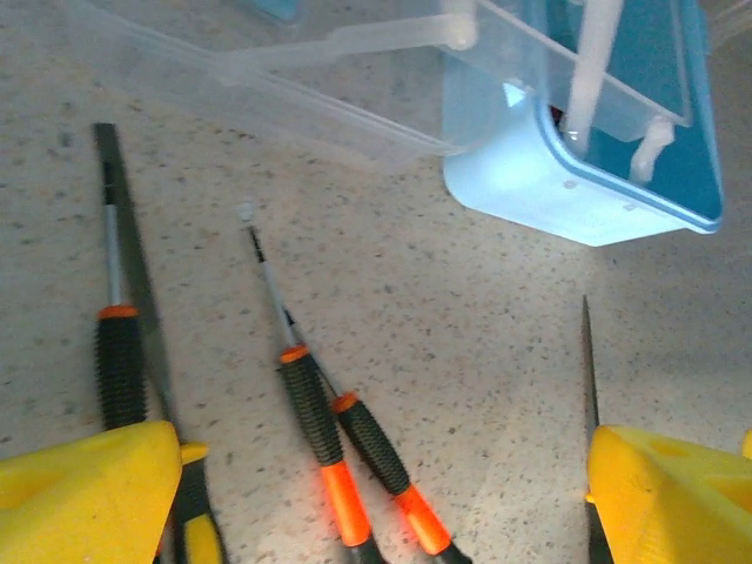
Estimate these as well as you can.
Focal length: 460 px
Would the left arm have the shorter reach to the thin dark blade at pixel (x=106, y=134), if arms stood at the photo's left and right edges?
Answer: yes
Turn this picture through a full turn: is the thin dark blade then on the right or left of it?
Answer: left
